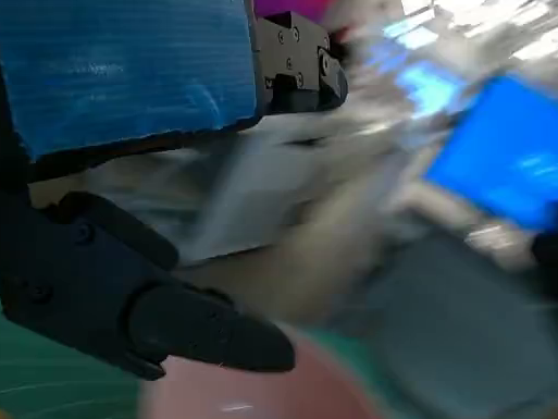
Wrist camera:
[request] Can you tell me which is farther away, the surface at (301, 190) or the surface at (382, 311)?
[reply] The surface at (301, 190)
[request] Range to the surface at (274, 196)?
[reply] Roughly 1883 mm
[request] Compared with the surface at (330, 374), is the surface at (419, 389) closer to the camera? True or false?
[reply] False
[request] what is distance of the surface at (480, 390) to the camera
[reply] Roughly 1064 mm
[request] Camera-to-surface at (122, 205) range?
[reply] Roughly 1217 mm
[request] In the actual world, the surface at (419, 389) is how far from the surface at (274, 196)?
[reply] Roughly 1000 mm
